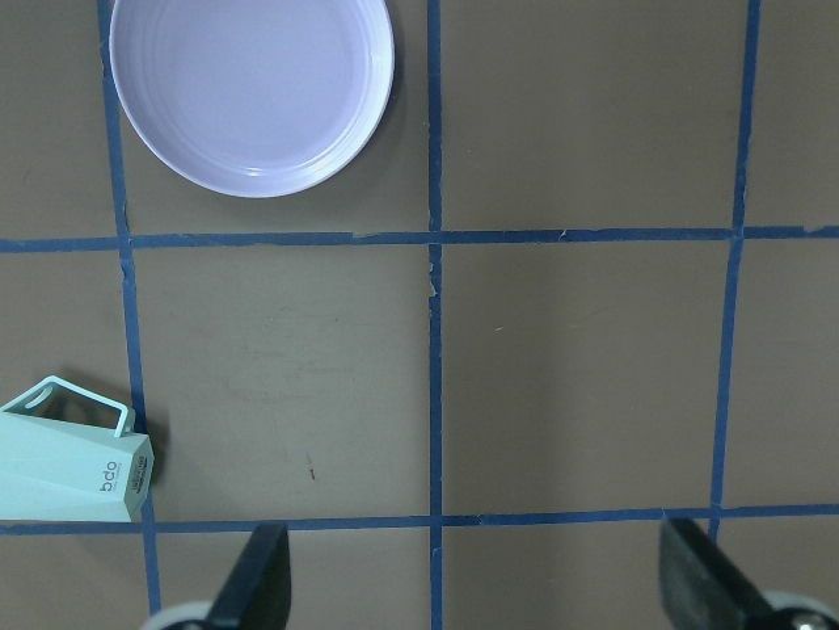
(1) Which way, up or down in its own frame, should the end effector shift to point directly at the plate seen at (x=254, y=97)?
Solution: Up.
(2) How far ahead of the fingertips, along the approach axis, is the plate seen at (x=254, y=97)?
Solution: 12.5 inches.
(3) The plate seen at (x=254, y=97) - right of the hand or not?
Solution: Nope.
